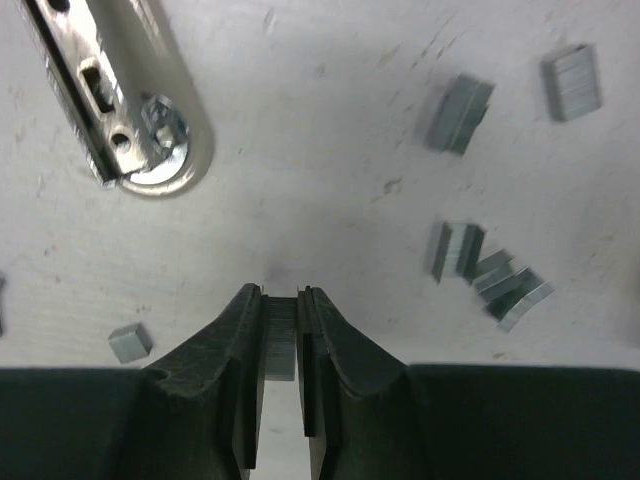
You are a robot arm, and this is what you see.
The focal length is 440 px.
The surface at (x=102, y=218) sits 15.0 cm from the camera.
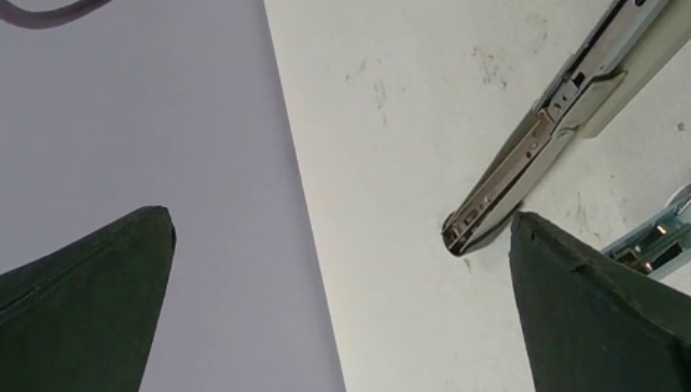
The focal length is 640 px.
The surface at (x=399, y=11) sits 48.6 cm from the camera.
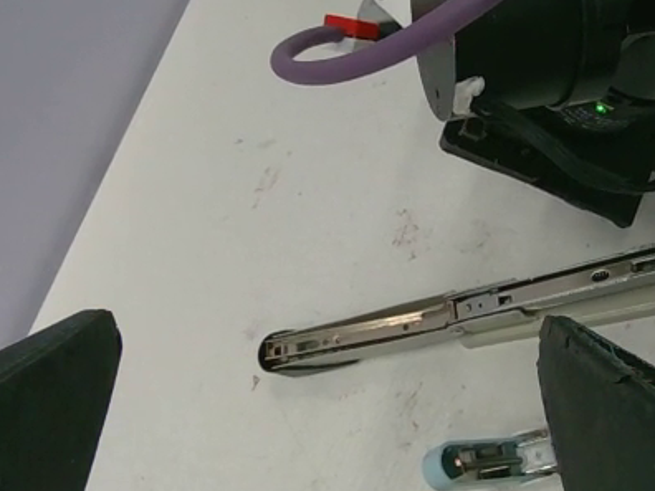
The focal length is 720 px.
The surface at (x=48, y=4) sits 62.1 cm from the camera.
